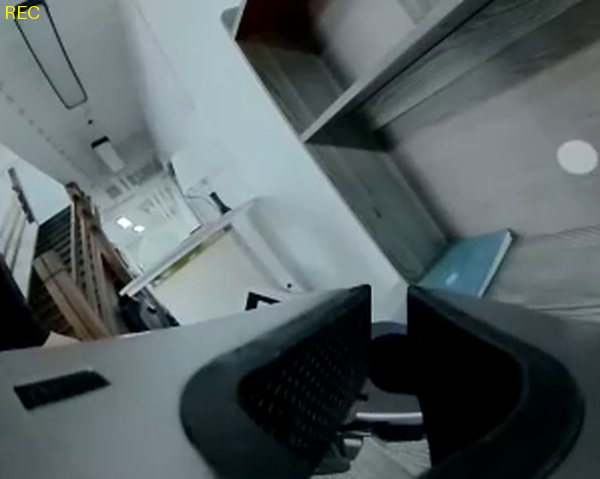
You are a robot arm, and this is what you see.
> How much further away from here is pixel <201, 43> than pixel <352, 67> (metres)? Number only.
0.441
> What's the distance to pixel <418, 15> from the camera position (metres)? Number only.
0.186
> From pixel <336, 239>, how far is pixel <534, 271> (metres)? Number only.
0.706
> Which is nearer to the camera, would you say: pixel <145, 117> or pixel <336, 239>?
pixel <336, 239>
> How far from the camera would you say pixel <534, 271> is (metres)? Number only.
0.343
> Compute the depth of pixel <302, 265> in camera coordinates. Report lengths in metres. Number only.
1.628
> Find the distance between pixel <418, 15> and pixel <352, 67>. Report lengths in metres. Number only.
0.285
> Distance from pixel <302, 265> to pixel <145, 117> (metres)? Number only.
3.066
